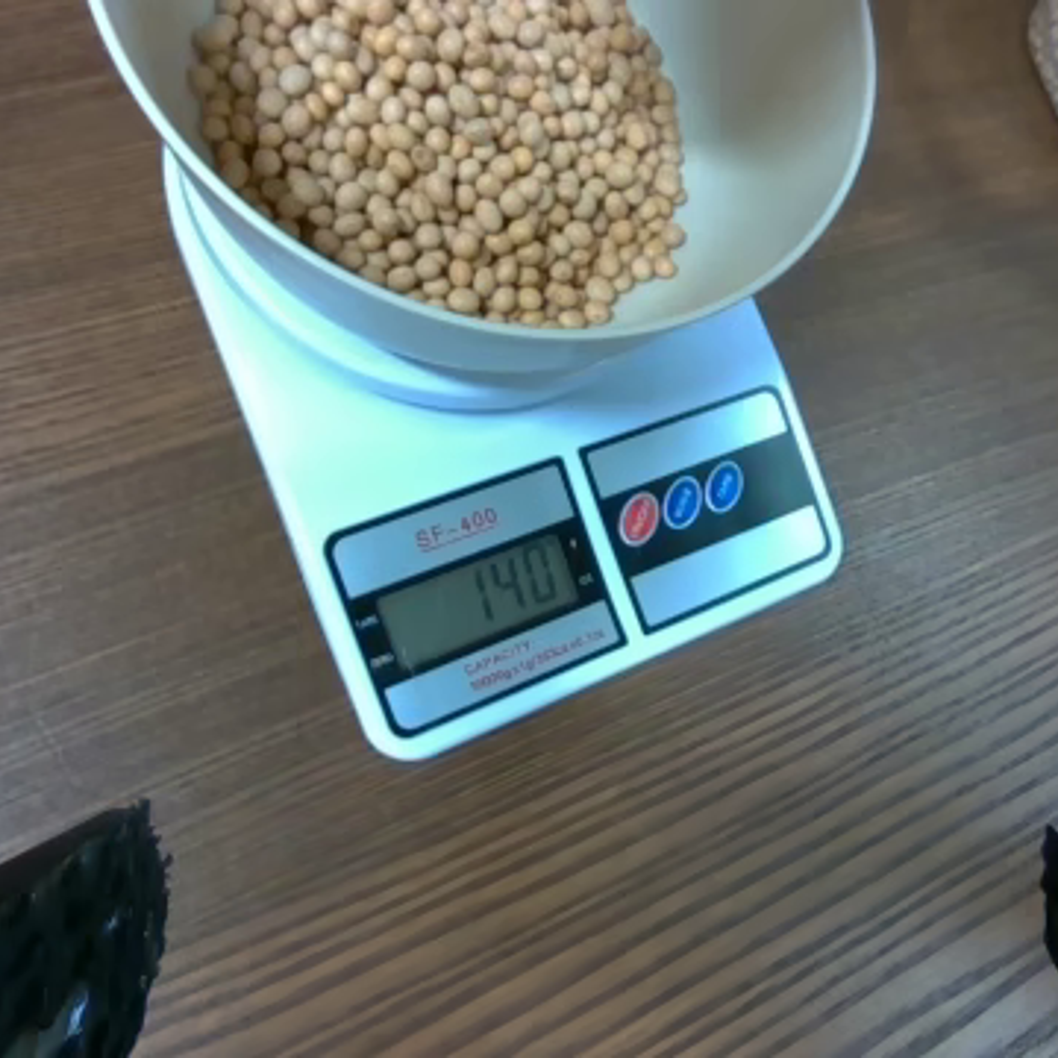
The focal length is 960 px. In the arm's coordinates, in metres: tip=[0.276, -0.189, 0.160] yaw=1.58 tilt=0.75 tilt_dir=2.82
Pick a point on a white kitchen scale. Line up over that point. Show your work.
White kitchen scale: at (545, 518)
Spot straight below the gripper: (435, 802)
Error right in the picture ≈ 0.024 m
Error up in the picture ≈ 0.076 m
Picture right, in the arm's axes = (cos(yaw), sin(yaw)) = (cos(1.58), sin(1.58)) = (-0.009, 1.000)
Picture up, in the arm's axes = (-sin(yaw), cos(yaw)) = (-1.000, -0.009)
Move = error right × picture right + error up × picture up = 0.024 × (-0.009, 1.000) + 0.076 × (-1.000, -0.009) = (-0.076, 0.023) m
Target = tip + move = (0.276, -0.189) + (-0.076, 0.023) = (0.200, -0.166) m
Distance to move = √((-0.076)² + 0.023²) = 0.079 m
Already lined up (within 0.02 m)? 0.079 ≥ 0.02, so no
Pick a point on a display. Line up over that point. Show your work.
Display: at (480, 601)
Spot straight below the gripper: (435, 802)
Error right in the picture ≈ 0.007 m
Error up in the picture ≈ 0.052 m
Picture right, in the arm's axes = (cos(yaw), sin(yaw)) = (cos(1.58), sin(1.58)) = (-0.009, 1.000)
Picture up, in the arm's axes = (-sin(yaw), cos(yaw)) = (-1.000, -0.009)
Move = error right × picture right + error up × picture up = 0.007 × (-0.009, 1.000) + 0.052 × (-1.000, -0.009) = (-0.052, 0.007) m
Target = tip + move = (0.276, -0.189) + (-0.052, 0.007) = (0.224, -0.182) m
Distance to move = √((-0.052)² + 0.007²) = 0.052 m
Already lined up (within 0.02 m)? 0.052 ≥ 0.02, so no
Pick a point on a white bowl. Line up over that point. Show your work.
White bowl: at (765, 57)
Spot straight below the gripper: (435, 802)
Error right in the picture ≈ 0.067 m
Error up in the picture ≈ 0.192 m
Picture right, in the arm's axes = (cos(yaw), sin(yaw)) = (cos(1.58), sin(1.58)) = (-0.009, 1.000)
Picture up, in the arm's axes = (-sin(yaw), cos(yaw)) = (-1.000, -0.009)
Move = error right × picture right + error up × picture up = 0.067 × (-0.009, 1.000) + 0.192 × (-1.000, -0.009) = (-0.193, 0.065) m
Target = tip + move = (0.276, -0.189) + (-0.193, 0.065) = (0.083, -0.124) m
Distance to move = √((-0.193)² + 0.065²) = 0.204 m
Already lined up (within 0.02 m)? 0.204 ≥ 0.02, so no
